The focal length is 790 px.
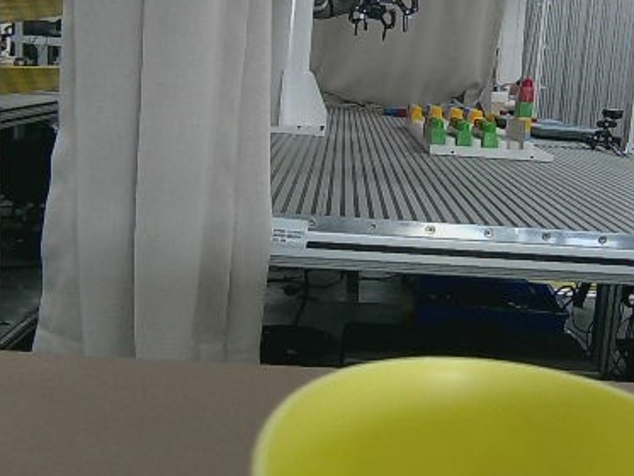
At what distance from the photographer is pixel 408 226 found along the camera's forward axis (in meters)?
1.07

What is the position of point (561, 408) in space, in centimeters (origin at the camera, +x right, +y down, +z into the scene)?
(4.4, 3.1, 14.0)

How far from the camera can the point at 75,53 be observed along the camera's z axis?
0.98 metres

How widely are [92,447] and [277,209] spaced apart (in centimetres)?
73.1

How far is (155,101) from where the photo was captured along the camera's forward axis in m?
0.97

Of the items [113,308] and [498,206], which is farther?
[498,206]

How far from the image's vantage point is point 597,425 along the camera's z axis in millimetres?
134

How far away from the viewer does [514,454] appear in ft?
0.48

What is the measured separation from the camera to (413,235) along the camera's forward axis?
1060mm

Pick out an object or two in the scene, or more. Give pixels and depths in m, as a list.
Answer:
- white curtain (143, 63): 0.967 m
- ribbed metal bench (543, 199): 1.311 m

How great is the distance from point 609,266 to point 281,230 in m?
0.46

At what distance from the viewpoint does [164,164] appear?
0.98m

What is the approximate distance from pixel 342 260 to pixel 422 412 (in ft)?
3.03

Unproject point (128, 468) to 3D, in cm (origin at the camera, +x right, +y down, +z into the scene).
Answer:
(-8.2, 10.1, 36.6)

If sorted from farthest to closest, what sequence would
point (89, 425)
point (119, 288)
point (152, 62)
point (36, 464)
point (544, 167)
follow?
1. point (544, 167)
2. point (119, 288)
3. point (152, 62)
4. point (89, 425)
5. point (36, 464)

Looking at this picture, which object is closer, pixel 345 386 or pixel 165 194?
pixel 345 386

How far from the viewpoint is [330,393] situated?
0.14 m

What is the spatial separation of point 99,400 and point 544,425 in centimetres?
33.0
